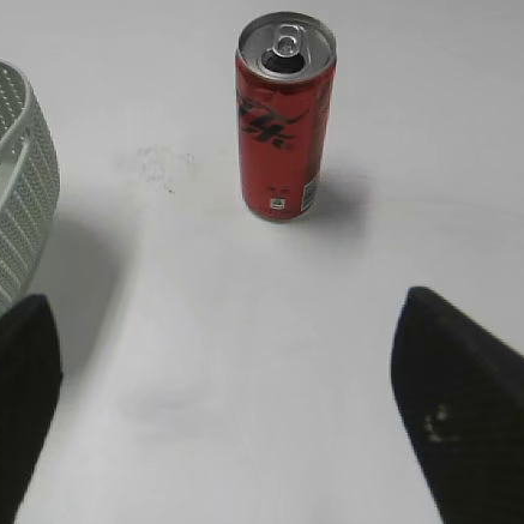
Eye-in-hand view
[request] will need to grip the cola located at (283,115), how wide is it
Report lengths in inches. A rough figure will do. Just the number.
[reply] 2
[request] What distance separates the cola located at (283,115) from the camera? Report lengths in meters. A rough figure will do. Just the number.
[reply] 0.31
